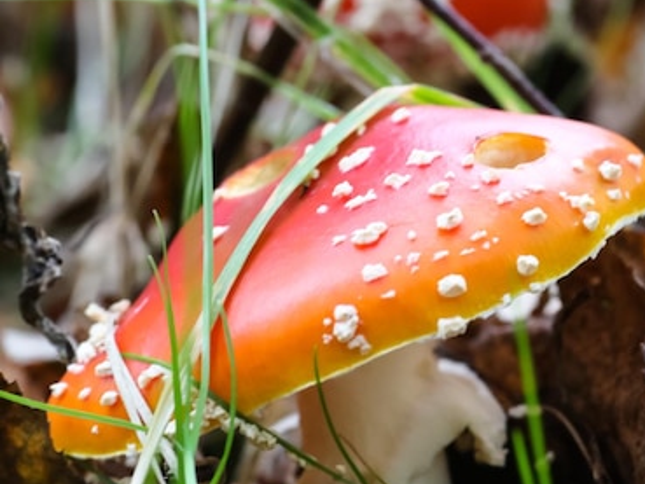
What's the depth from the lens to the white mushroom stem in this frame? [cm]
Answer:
33.2 cm
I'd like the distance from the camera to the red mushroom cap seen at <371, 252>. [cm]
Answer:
28.1 cm
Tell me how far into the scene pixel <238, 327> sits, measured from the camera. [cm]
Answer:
28.6 cm
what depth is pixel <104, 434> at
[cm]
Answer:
29.7 cm
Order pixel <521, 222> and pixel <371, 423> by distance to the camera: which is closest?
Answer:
Pixel <521, 222>
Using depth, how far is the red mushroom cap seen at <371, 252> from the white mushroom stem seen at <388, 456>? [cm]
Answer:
6.5 cm
